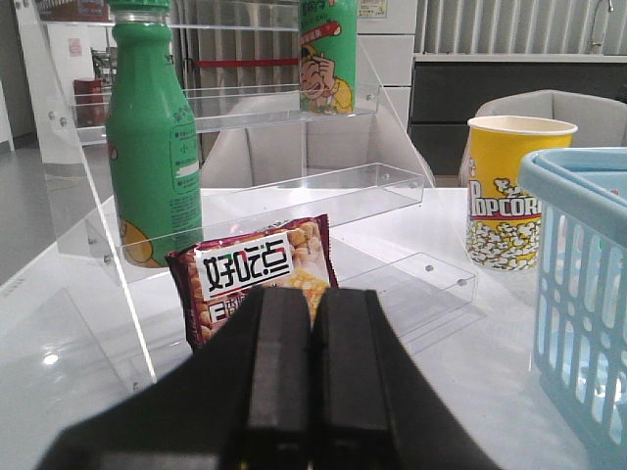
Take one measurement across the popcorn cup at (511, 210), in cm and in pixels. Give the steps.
Real span ≈ 19.8 cm
Edge pixels: (505, 269), (523, 117)
Span in the image = √((523 − 505)² + (269 − 117)²) = 153 px
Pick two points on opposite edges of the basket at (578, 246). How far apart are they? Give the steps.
Real span ≈ 21.5 cm
Edge pixels: (573, 148), (573, 429)
Span in the image = 429 − 148 = 281 px
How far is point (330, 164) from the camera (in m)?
1.107
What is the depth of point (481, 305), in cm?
52.8
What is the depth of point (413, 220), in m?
0.781
